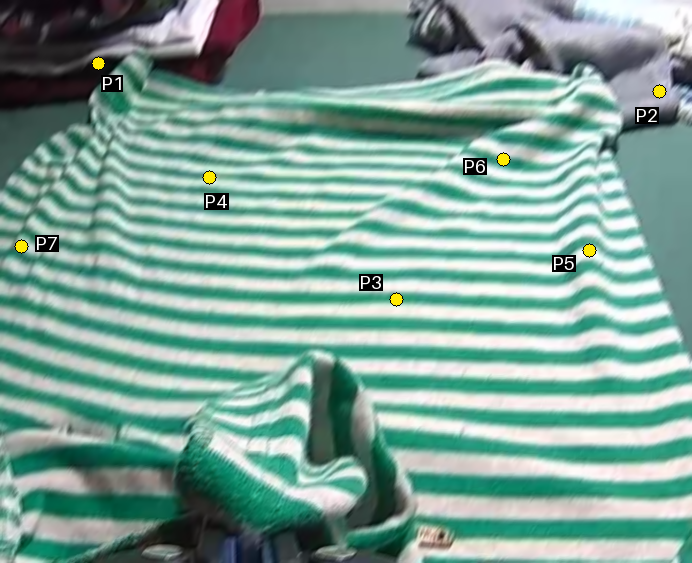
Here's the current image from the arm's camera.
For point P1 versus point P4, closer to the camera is point P4.
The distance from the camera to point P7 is 16.9 inches.
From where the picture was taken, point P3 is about 14.5 inches away.
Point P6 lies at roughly 18.1 inches from the camera.
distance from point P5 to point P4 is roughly 10.1 inches
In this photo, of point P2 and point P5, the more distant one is point P2.
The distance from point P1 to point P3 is 15.4 inches.
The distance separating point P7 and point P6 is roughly 12.8 inches.
